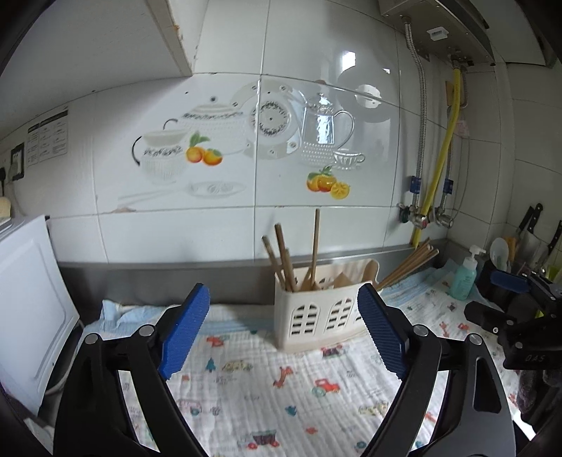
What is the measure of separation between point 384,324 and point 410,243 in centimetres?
57.0

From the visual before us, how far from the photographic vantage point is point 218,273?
1.301ft

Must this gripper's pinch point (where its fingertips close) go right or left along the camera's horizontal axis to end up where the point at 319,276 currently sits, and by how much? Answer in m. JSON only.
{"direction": "right", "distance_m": 0.063}

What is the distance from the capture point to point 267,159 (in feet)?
1.235

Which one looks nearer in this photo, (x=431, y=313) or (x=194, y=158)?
(x=194, y=158)

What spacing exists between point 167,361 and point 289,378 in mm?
299

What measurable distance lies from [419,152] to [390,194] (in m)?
0.130

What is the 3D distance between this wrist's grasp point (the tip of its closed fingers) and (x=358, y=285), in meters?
0.223

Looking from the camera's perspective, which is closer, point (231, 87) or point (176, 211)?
point (231, 87)

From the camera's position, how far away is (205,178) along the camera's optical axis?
358 mm

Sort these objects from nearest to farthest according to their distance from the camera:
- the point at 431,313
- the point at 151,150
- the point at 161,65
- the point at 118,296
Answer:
the point at 161,65
the point at 151,150
the point at 118,296
the point at 431,313

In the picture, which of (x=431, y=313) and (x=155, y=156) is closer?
(x=155, y=156)

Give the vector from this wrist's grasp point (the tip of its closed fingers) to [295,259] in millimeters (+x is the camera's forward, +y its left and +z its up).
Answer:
(317, -25, -32)

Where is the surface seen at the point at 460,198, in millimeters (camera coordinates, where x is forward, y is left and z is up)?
(540, -592, 97)

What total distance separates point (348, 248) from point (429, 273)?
0.338 meters

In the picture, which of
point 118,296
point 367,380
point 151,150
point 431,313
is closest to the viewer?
point 367,380

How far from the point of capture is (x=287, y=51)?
0.311m

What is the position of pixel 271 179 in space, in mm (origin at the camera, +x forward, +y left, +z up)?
(391, 22, 89)

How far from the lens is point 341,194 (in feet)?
1.443

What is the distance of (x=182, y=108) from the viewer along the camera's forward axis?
0.303 metres

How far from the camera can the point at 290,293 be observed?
0.289m

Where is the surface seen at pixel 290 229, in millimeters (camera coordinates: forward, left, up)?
(435, -14, -4)

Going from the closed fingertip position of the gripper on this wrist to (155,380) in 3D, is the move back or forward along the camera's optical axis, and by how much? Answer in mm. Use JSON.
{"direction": "back", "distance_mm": 84}

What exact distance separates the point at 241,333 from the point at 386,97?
0.591 meters

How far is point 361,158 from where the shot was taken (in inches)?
16.72

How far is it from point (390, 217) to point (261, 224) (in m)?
0.322

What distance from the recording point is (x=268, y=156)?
1.229 ft
